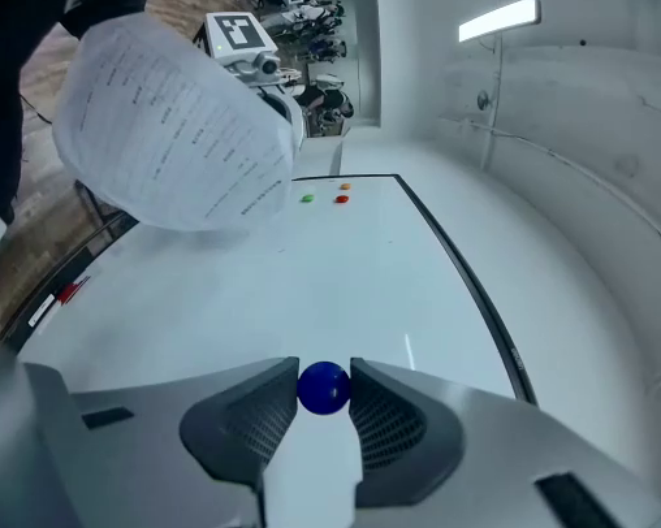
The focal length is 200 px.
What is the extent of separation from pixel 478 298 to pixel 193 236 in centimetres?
53.4

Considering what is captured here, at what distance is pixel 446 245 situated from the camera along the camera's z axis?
0.290 m

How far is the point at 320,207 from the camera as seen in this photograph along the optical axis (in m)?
0.435

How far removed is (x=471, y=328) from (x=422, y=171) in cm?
216.8

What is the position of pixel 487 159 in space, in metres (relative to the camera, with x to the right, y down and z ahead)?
(1.874, -1.252, 1.841)

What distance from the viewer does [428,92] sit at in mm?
2599

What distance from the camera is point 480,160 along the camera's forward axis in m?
1.980

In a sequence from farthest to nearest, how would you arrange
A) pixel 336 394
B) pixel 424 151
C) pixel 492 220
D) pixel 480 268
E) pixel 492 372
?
1. pixel 424 151
2. pixel 492 220
3. pixel 480 268
4. pixel 492 372
5. pixel 336 394

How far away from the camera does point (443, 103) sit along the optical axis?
2643mm

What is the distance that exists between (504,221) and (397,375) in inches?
64.25

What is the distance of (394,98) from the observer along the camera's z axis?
110.29 inches

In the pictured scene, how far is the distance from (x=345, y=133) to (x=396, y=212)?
3.855m

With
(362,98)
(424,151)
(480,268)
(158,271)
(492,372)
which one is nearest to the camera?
(492,372)

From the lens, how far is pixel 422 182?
1.647 meters

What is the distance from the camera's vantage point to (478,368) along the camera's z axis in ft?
0.456

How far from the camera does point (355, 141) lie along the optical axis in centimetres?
328.5

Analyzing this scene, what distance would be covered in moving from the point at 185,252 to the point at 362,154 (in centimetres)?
270.9

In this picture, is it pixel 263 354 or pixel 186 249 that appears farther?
pixel 186 249

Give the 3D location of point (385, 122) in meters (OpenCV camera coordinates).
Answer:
(1.019, -2.586, 3.108)

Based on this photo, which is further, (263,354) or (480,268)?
(480,268)

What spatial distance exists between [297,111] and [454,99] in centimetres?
370.7

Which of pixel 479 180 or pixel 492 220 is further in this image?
pixel 479 180

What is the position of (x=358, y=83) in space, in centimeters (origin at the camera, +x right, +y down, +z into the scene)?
(57.0, -358.2, 310.8)
